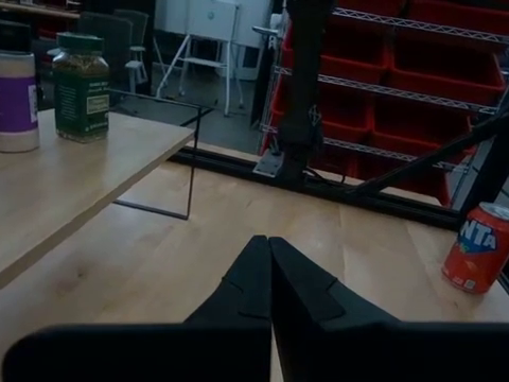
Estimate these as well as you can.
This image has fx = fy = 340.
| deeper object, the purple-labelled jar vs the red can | the red can |
